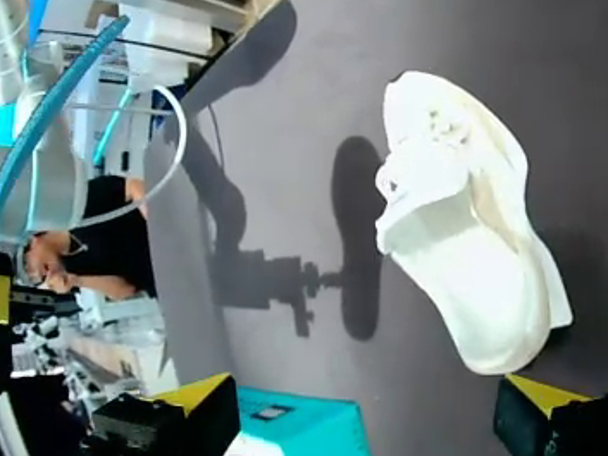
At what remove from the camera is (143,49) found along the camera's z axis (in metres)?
1.774

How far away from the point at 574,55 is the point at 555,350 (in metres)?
0.285

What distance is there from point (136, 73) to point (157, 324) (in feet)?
5.615

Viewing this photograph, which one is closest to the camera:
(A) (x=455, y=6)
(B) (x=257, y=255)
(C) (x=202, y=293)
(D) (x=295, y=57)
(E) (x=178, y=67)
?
(A) (x=455, y=6)

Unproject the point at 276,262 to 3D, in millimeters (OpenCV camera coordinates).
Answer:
(-42, 52, 552)

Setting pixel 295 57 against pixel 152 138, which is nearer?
pixel 295 57

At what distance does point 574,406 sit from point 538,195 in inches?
10.89

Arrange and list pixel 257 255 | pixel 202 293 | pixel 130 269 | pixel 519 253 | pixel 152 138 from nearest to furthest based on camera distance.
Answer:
pixel 519 253, pixel 257 255, pixel 202 293, pixel 152 138, pixel 130 269

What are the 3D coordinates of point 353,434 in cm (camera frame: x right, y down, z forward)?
(5.7, 27.4, 42.6)

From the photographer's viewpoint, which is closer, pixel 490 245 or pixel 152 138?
pixel 490 245

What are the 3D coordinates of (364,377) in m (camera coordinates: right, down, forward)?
(0.073, 0.193, 0.436)

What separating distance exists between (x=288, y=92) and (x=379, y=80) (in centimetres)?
16.5

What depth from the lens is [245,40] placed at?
614 mm

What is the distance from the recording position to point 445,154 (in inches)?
10.13

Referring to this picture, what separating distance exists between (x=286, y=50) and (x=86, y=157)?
6.104ft

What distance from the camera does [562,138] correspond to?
10.28 inches

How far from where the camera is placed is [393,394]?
0.404 m

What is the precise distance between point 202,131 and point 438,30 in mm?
518

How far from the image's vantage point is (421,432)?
375mm

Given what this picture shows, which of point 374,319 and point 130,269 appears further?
point 130,269

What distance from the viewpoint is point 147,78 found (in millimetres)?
1957

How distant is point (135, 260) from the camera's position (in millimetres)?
1418

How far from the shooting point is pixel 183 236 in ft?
2.617
